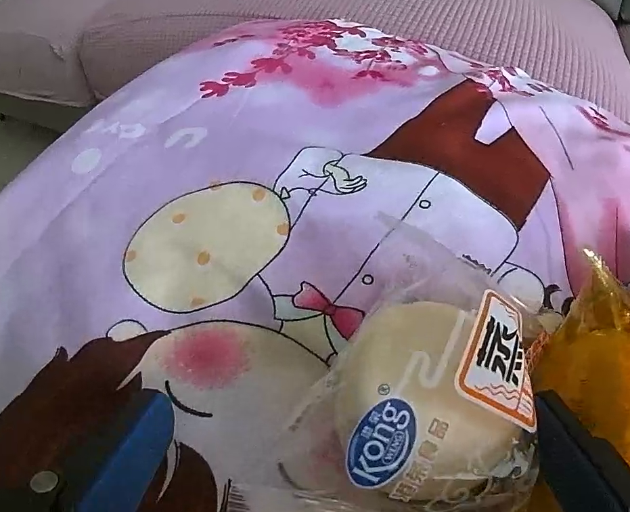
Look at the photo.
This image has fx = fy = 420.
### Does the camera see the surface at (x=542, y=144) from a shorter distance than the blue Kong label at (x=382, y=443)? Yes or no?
no

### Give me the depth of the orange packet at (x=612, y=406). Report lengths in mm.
approximately 79mm

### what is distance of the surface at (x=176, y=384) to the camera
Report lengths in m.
approximately 0.128m

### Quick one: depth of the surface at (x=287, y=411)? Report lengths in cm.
approximately 12.4cm

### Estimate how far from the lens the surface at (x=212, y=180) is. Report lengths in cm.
approximately 18.0cm

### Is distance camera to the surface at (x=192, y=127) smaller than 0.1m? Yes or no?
no

